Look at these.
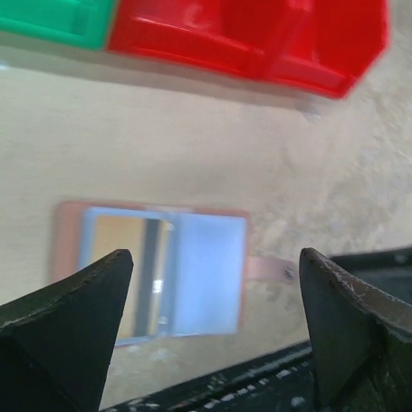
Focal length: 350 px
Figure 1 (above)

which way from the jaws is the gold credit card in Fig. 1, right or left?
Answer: Left.
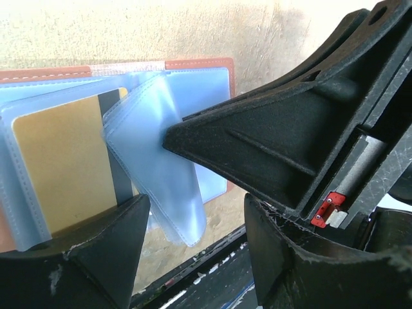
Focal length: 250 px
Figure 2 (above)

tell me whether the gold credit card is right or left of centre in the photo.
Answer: Left.
